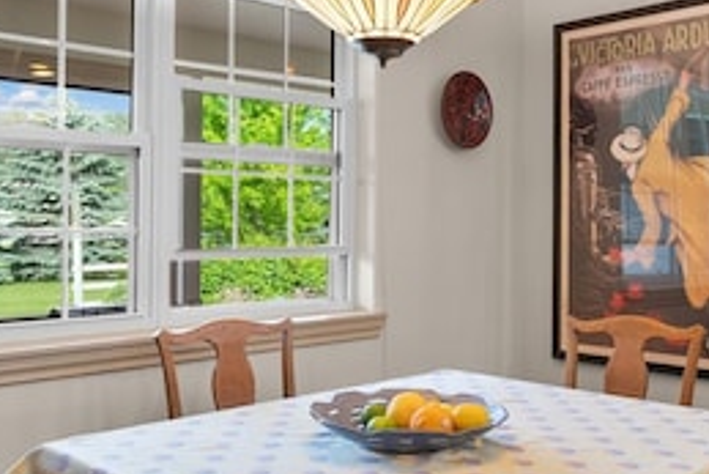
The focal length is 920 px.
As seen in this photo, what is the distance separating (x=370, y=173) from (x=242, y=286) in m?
0.67

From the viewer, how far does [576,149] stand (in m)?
3.93

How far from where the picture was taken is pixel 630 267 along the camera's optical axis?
3.75 metres

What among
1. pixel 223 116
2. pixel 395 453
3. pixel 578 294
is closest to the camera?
pixel 395 453

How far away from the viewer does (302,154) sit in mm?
3447

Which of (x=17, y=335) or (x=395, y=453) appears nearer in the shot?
(x=395, y=453)

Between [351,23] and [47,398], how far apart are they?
4.64ft

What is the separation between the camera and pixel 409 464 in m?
1.86

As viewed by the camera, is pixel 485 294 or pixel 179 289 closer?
pixel 179 289

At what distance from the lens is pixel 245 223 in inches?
129

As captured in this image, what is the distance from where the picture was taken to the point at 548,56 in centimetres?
404

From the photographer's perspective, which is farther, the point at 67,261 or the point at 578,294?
the point at 578,294

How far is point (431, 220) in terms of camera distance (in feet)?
12.4

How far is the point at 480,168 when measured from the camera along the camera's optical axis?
399 cm

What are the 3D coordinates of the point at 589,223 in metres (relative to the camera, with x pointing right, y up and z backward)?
(1.02, 0.06, -3.89)

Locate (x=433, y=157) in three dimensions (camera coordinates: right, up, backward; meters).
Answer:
(0.33, 0.33, -3.77)

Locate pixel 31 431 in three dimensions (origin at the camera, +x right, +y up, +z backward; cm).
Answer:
(-89, -53, -265)

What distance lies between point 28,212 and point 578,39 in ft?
7.74

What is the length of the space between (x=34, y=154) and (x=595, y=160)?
2.25 meters

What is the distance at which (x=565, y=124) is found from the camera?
156 inches

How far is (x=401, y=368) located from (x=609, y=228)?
106cm

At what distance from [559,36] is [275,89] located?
1.38m

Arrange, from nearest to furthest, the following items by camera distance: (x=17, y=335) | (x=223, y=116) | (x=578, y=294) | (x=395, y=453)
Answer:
(x=395, y=453) < (x=17, y=335) < (x=223, y=116) < (x=578, y=294)
